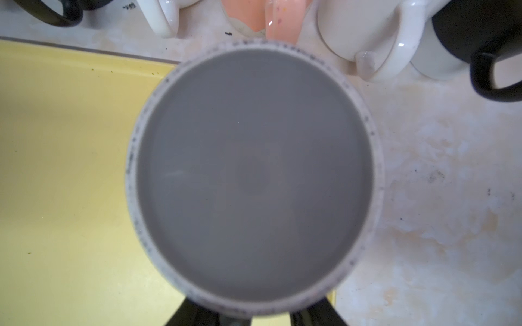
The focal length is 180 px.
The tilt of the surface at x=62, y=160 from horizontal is 0 degrees.
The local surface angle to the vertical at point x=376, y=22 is 1 degree.
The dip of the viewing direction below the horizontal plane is 85 degrees.
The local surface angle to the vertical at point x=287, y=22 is 20 degrees.
